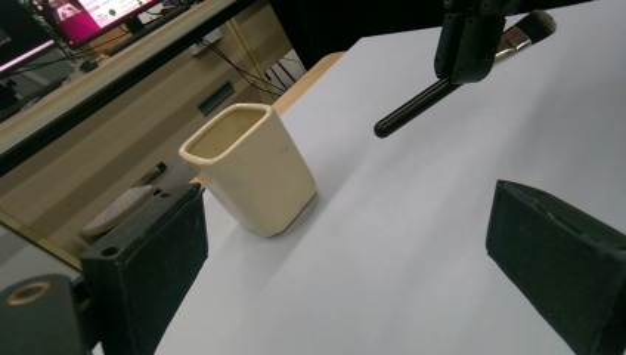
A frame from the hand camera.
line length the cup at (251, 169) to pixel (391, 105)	22.1 centimetres
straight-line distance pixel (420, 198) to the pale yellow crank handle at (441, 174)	pale yellow crank handle not found
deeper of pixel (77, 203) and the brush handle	pixel (77, 203)
